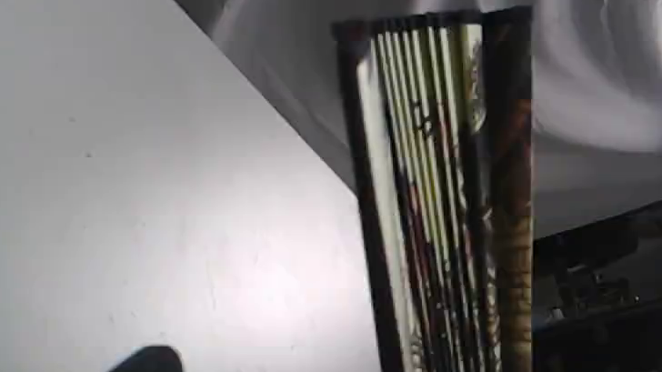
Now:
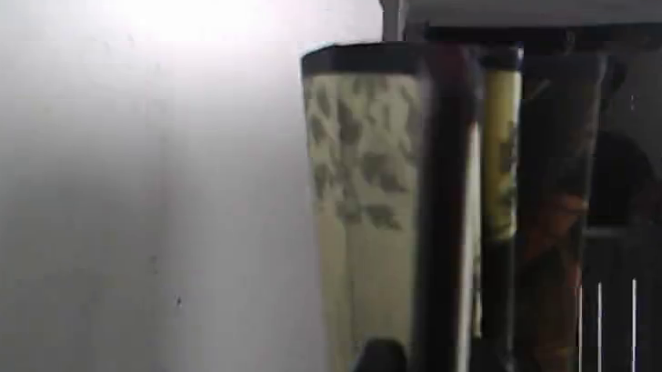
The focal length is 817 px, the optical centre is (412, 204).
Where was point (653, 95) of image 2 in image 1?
out of view
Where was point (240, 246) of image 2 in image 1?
out of view
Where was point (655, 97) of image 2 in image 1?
out of view
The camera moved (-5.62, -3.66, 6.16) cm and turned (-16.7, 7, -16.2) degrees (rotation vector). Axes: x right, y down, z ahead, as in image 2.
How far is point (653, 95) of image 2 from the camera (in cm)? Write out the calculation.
Same point in image 1: out of view, so can't triangulate
Estimated depth ≈ 569.2 cm
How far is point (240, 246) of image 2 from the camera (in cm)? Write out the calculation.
Same point in image 1: out of view, so can't triangulate
Estimated depth ≈ 32.4 cm
